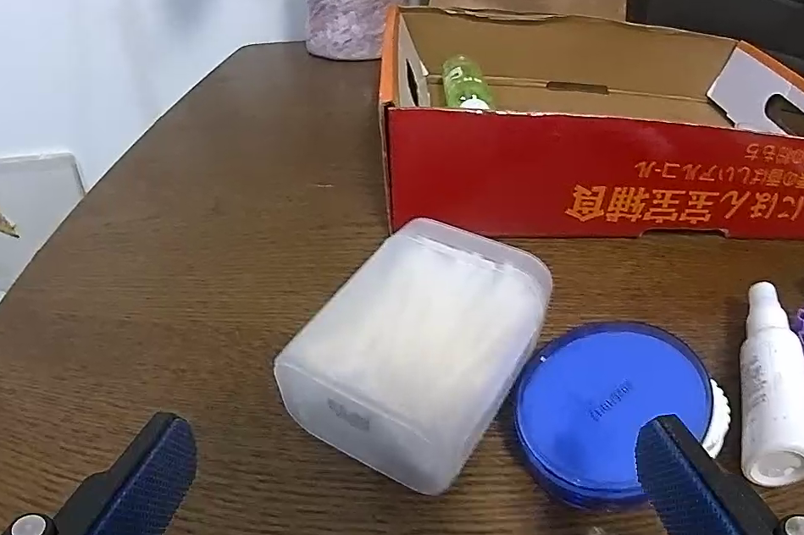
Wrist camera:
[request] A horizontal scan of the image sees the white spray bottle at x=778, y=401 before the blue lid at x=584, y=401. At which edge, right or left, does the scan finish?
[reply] Left
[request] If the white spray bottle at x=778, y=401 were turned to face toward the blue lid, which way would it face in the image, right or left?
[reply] Left
